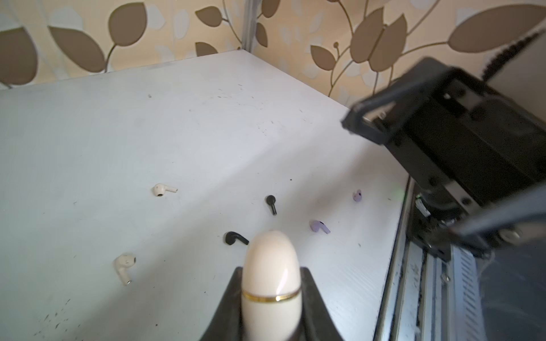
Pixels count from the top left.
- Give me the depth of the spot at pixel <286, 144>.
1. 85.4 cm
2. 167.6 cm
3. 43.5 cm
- 3.
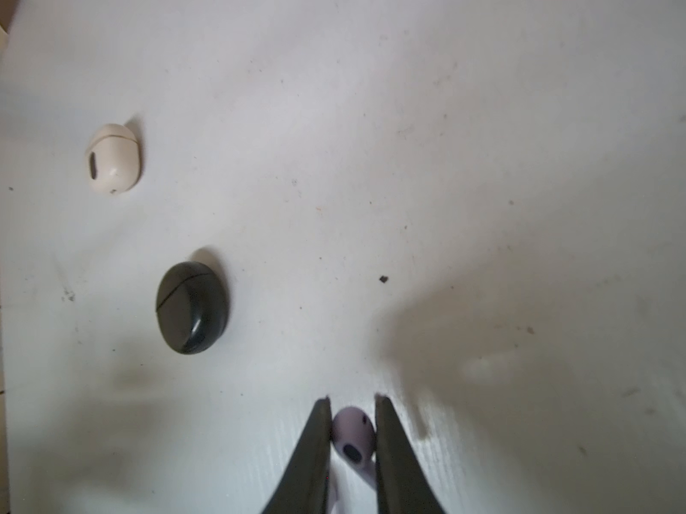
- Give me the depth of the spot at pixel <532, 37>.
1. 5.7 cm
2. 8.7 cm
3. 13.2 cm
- 2.
